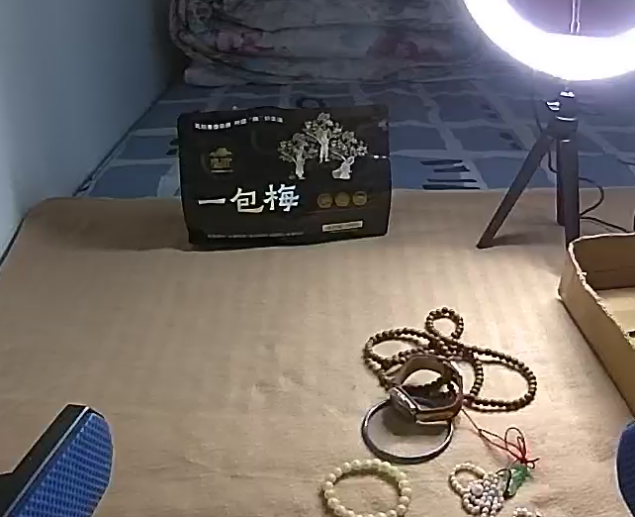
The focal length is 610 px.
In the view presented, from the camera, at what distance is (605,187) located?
0.80 m

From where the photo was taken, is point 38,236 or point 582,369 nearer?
point 582,369

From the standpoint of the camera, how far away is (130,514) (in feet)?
1.27

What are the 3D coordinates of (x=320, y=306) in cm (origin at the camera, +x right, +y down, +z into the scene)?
(0.3, 4.6, 59.3)

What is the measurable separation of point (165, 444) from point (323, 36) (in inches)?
40.98

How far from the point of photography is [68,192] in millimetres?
867

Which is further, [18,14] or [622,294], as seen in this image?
[18,14]

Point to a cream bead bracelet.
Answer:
(365, 491)

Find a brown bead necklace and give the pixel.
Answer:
(457, 347)

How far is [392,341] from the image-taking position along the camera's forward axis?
545 millimetres

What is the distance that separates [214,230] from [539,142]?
0.37 metres

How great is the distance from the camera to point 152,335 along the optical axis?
0.56 meters

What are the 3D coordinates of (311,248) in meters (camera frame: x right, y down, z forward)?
(-0.007, -0.012, 0.689)

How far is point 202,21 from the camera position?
4.026ft

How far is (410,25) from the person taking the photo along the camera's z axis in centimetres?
125.9

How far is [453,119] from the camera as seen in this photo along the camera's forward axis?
1103 mm

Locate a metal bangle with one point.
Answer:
(405, 431)

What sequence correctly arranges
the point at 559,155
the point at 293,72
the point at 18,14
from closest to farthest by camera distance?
the point at 559,155
the point at 18,14
the point at 293,72

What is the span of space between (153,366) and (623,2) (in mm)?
568

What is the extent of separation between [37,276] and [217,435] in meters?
0.32
